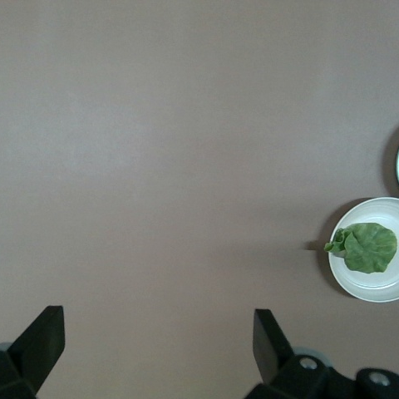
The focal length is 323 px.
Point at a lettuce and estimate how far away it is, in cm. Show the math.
Pixel: (363, 247)
Edges: (339, 229), (390, 262)
Apparent size = √((390 − 339)² + (262 − 229)²) = 61 px
Physical size ≈ 11.5 cm
Distance from the camera = focal length × physical size / apparent size = 323 × 11.5 / 61 = 60.9 cm
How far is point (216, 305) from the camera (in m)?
0.632
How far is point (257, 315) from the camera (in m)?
0.146
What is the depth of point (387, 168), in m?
0.596
